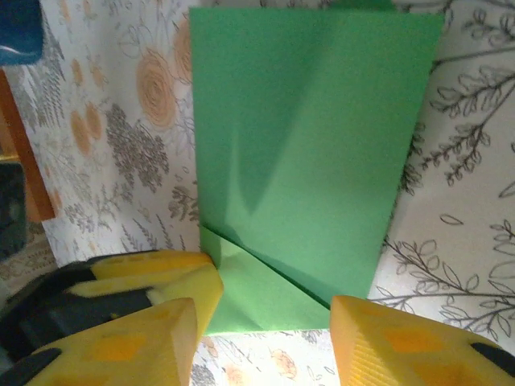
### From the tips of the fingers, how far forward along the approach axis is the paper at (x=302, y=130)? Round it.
Around 4 cm forward.

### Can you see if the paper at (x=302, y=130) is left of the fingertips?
No.

